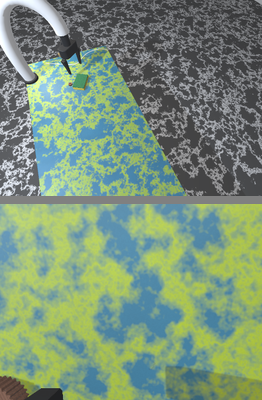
Question: Depth of point (145, 303) from the viewer?
A) 27.6 cm B) 14.7 cm C) 7.8 cm D) 4.2 cm
Answer: B

Question: does point (97, 301) exceed 11 cm in distance from the camera
A) Yes B) No
Answer: A

Question: Give the depth of point (177, 216) relative to the camera.
A) 7.1 cm B) 13.8 cm C) 3.7 cm D) 1.9 cm
Answer: B

Question: In this picture, how far from the camera is point (105, 293)?
A) 15.0 cm B) 31.0 cm C) 21.6 cm
Answer: A

Question: depth from camera for point (23, 355)
A) 8.4 cm B) 16.4 cm
Answer: B

Question: From where this photo was taken, how far away is point (188, 238)?
A) 27.2 cm B) 13.8 cm
Answer: B

